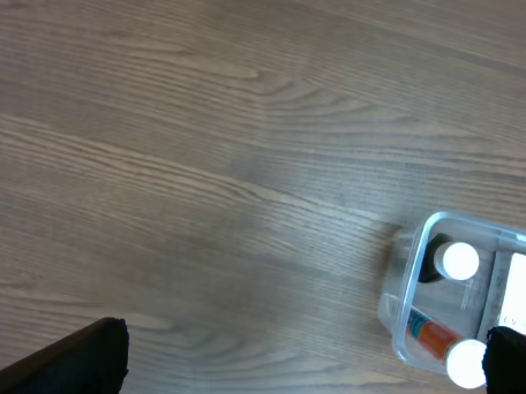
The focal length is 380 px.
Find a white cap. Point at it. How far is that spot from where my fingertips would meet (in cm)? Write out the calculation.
Where the fingertips would meet: pixel (301, 340), depth: about 9.5 cm
White cap: pixel (463, 362), depth: about 26.4 cm
Ahead = object depth - fingertip depth = 26.4 - 9.5 = 16.9 cm
Right of the fingertips: about 11.3 cm
Down from the fingertips: about 7.6 cm
Total distance = sqrt(ahead^2 + right^2 + down^2) = sqrt(16.9^2 + 11.3^2 + 7.6^2) = 21.7 cm
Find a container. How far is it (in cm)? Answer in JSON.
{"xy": [460, 303], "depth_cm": 41.0}
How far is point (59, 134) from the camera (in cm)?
38.9
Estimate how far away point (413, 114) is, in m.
0.421
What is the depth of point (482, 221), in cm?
31.3
